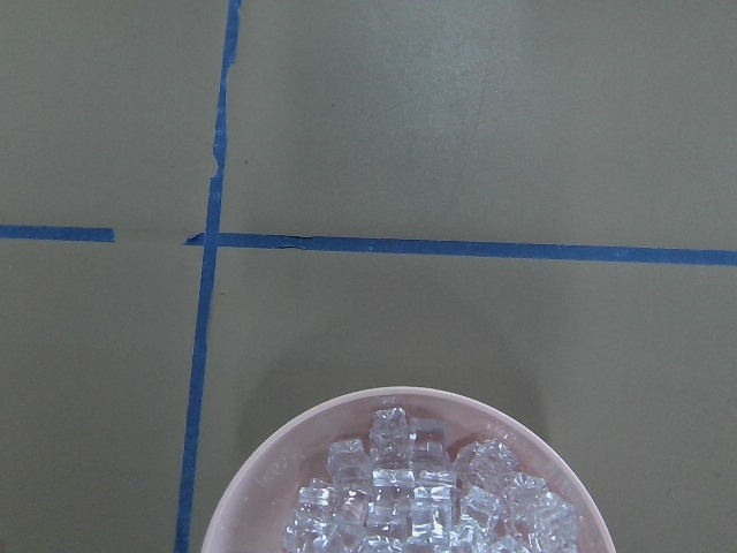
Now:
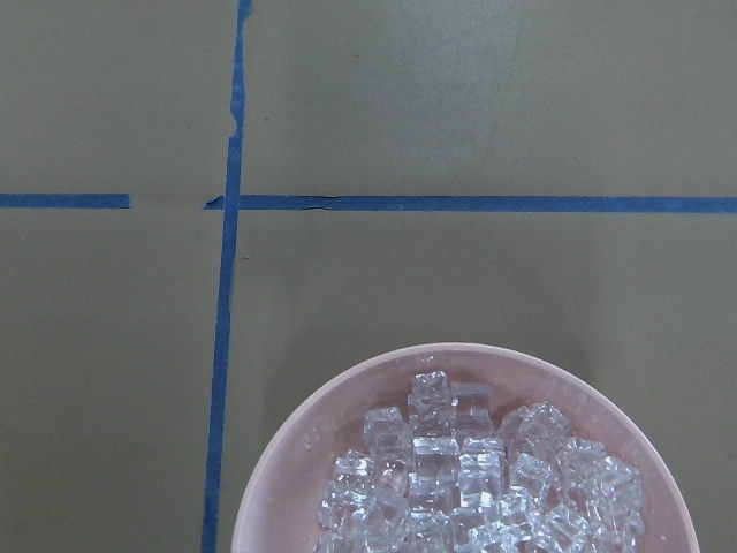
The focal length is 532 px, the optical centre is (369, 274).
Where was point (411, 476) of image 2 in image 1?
[370, 506]
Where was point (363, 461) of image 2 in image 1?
[325, 491]
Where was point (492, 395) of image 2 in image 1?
[447, 431]
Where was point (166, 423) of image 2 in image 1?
[142, 448]
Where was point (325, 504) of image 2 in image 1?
[289, 530]
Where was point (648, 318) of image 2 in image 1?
[596, 359]
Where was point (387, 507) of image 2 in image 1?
[347, 535]
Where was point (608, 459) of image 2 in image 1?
[549, 494]
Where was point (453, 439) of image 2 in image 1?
[410, 472]
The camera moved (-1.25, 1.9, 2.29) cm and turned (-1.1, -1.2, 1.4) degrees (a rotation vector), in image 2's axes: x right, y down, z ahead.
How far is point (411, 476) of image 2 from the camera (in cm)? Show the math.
Match in image 1: (370, 506)
Lens distortion: small
Corrected for the turn = (370, 506) rotated by (1.1, 1.2, -1.4) degrees = (387, 494)
Shift in x = 387 - 411 = -24 px
Pixels from centre = 387 - 369 = 18 px
Depth = (focal length × move right - pixels from centre × move ahead) / shift = (532 × (-1.25) - 18 × 2.29) / (-24) = (-665 - 41.22) / (-24) = -706.22 / (-24) = 29.4 cm
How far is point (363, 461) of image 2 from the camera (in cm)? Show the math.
Match in image 1: (325, 491)
Lens distortion: small
Corrected for the turn = (325, 491) rotated by (1.1, 1.2, -1.4) degrees = (342, 480)
Shift in x = 342 - 363 = -21 px
Pixels from centre = 342 - 369 = -27 px
Depth = (focal length × move right - pixels from centre × move ahead) / shift = (532 × (-1.25) - (-27) × 2.29) / (-21) = (-665 - (-61.83)) / (-21) = -603.17 / (-21) = 28.7 cm
